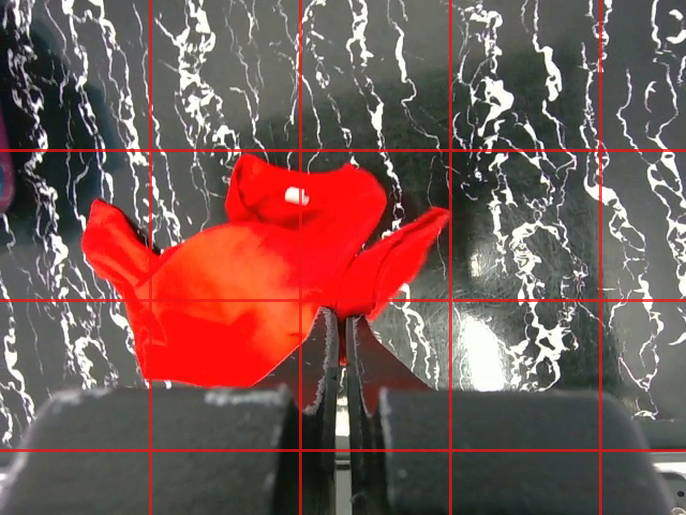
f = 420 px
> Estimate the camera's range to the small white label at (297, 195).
~18.6 inches
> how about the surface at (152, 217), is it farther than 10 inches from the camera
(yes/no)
yes
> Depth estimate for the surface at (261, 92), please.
~19.3 inches
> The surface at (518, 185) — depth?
~16.8 inches
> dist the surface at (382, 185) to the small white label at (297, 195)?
~3.7 inches
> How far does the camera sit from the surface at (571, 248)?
~16.5 inches
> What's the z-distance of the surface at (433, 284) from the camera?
~18.1 inches
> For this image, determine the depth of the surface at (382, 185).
~18.3 inches
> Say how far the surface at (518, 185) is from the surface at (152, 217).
~17.5 inches
